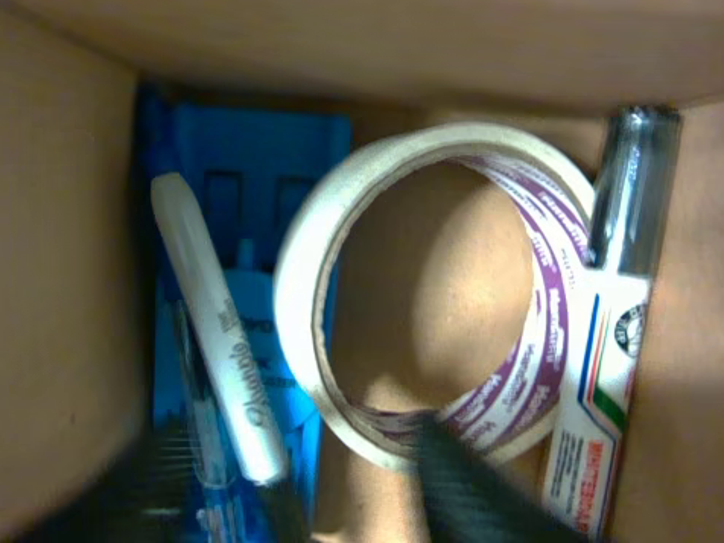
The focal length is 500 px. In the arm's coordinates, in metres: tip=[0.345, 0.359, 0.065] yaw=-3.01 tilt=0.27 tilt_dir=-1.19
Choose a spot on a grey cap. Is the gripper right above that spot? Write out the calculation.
Grey cap: pixel (633, 184)
Where the gripper would land: (303, 392)
Offset right in the image ≈ 0.076 m
Offset up in the image ≈ 0.050 m
Image right, in the arm's axes = (cos(yaw), sin(yaw)) = (cos(-3.01), sin(-3.01)) = (-0.991, -0.131)
Image up, in the arm's axes = (-sin(yaw), cos(yaw)) = (0.131, -0.991)
Move = offset right × image right + offset up × image up = 0.076 × (-0.991, -0.131) + 0.050 × (0.131, -0.991) = (-0.069, -0.060) m
Target = tip + move = (0.345, 0.359) + (-0.069, -0.060) = (0.276, 0.299) m
Distance to move = √((-0.069)² + (-0.060)²) = 0.091 m
Lined up (within 0.02 m)? 0.091 ≥ 0.02, so no
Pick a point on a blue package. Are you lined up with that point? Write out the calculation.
Blue package: pixel (251, 155)
Where the gripper would land: (303, 392)
Offset right in the image ≈ -0.019 m
Offset up in the image ≈ 0.058 m
Image right, in the arm's axes = (cos(yaw), sin(yaw)) = (cos(-3.01), sin(-3.01)) = (-0.991, -0.131)
Image up, in the arm's axes = (-sin(yaw), cos(yaw)) = (0.131, -0.991)
Move = offset right × image right + offset up × image up = -0.019 × (-0.991, -0.131) + 0.058 × (0.131, -0.991) = (0.026, -0.055) m
Target = tip + move = (0.345, 0.359) + (0.026, -0.055) = (0.371, 0.304) m
Distance to move = √(0.026² + (-0.055)²) = 0.061 m
Lined up (within 0.02 m)? 0.061 ≥ 0.02, so no
